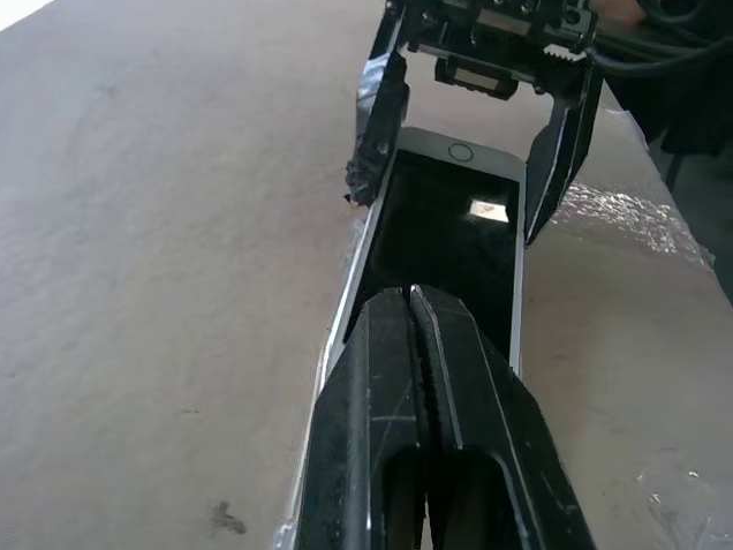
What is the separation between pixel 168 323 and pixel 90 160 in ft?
0.285

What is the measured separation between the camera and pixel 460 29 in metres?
0.178

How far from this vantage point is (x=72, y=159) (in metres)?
0.177

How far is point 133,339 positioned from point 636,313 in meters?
0.181

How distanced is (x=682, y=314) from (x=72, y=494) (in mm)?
215

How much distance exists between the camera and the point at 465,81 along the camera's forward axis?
193mm

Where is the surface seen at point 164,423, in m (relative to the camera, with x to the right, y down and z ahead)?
(-0.054, 0.039, 0.120)

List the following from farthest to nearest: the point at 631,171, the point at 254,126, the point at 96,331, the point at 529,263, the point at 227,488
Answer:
1. the point at 631,171
2. the point at 254,126
3. the point at 529,263
4. the point at 96,331
5. the point at 227,488

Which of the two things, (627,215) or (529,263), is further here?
(627,215)

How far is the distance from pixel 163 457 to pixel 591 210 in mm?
210

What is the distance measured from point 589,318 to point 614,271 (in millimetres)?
36

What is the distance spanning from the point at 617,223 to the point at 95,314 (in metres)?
0.222

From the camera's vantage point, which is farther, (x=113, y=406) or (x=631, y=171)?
(x=631, y=171)

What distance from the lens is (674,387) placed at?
0.158 metres

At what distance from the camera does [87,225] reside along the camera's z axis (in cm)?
15.9

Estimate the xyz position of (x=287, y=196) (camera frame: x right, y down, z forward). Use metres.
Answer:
(-0.033, -0.032, 0.189)

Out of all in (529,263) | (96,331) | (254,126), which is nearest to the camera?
(96,331)

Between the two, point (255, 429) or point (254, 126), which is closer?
point (255, 429)

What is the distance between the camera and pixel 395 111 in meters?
0.168

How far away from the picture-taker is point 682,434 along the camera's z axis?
146mm

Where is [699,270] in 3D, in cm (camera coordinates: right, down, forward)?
(15.1, -0.2, 20.5)

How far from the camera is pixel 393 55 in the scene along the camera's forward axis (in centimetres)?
16.9

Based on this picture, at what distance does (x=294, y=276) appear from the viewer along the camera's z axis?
0.161 m
